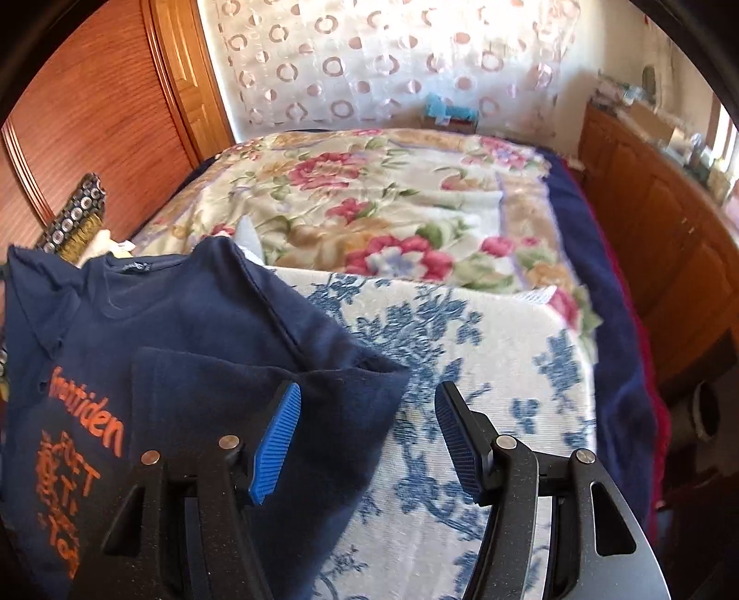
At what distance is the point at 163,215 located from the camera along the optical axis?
0.764 m

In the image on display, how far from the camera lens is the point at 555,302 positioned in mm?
497

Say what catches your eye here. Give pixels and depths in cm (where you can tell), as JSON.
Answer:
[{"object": "blue-flowered towel", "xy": [485, 369]}, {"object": "floral bedspread", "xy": [370, 208], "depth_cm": 66.4}]

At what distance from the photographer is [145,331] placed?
164mm

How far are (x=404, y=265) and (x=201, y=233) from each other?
565 millimetres

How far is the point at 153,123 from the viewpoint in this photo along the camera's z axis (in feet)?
2.230

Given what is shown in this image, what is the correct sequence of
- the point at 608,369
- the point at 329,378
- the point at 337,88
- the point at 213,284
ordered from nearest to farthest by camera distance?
the point at 329,378 → the point at 213,284 → the point at 608,369 → the point at 337,88

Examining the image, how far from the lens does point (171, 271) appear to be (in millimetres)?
204

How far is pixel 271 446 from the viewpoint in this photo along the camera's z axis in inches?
3.15

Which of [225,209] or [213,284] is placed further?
[225,209]

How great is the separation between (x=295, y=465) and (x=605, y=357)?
581 mm

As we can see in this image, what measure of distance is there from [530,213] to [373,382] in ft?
2.530

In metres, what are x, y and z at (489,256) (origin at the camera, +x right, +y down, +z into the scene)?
(0.253, -0.129, 0.566)

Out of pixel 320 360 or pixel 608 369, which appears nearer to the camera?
pixel 320 360

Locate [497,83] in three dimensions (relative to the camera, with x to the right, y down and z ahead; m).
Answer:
(0.757, -1.374, 1.166)

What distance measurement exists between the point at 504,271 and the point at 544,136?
1.578 m

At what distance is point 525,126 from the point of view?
1333mm

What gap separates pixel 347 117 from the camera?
5.094ft
